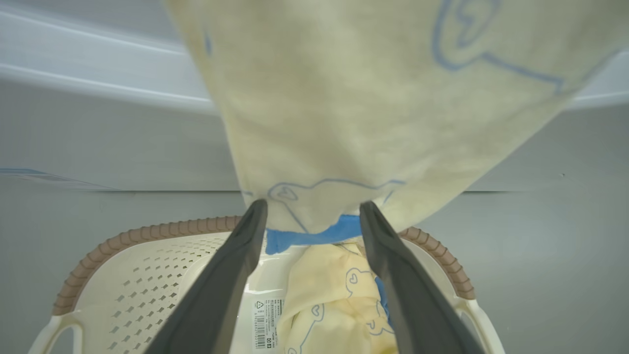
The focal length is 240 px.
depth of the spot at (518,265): 320 millimeters.
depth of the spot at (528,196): 344 millimeters.
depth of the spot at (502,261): 319 millimeters.
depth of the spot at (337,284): 232 millimeters.
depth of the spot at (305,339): 210 millimeters.
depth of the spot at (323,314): 220 millimeters.
